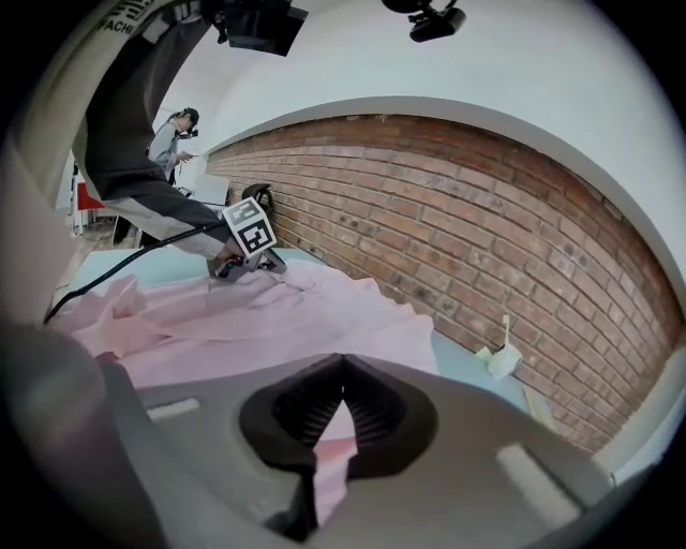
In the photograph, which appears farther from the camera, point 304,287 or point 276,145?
point 276,145

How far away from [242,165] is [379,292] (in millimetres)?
1610

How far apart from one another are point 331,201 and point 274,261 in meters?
0.447

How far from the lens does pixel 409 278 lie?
1.721 feet

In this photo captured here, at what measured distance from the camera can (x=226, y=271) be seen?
0.931ft

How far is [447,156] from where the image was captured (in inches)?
16.22

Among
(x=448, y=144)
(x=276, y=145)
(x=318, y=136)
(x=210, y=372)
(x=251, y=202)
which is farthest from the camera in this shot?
(x=276, y=145)

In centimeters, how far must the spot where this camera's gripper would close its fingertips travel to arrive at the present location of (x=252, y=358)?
16.1

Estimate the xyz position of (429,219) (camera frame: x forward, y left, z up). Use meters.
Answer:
(0.474, -0.274, 0.176)

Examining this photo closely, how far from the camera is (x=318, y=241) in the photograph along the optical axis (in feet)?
2.385

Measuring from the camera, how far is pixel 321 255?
28.51 inches

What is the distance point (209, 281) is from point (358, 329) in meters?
0.338

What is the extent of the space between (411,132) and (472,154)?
23.5cm

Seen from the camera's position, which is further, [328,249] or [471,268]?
[328,249]

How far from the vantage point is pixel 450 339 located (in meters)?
0.454

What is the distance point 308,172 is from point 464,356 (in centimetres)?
100.2

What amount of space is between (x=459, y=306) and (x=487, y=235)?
233 millimetres

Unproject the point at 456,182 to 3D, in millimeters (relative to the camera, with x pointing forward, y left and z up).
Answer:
(414, -353, 288)

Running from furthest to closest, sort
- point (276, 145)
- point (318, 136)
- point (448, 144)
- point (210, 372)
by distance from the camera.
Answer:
point (276, 145)
point (318, 136)
point (448, 144)
point (210, 372)

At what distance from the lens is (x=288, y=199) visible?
828 millimetres

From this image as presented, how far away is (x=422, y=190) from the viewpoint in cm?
47.4

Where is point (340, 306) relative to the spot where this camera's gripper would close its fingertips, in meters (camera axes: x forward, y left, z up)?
(0.301, 0.004, -0.031)

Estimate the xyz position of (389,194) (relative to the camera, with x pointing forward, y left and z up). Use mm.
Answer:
(540, -162, 286)

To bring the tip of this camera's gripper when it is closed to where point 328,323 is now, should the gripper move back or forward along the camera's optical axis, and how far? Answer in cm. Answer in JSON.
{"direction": "forward", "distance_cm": 22.2}

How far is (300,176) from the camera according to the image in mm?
769

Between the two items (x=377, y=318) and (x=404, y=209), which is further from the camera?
(x=404, y=209)

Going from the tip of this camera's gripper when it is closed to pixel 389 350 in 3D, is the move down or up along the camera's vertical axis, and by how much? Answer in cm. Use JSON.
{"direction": "down", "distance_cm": 10.4}
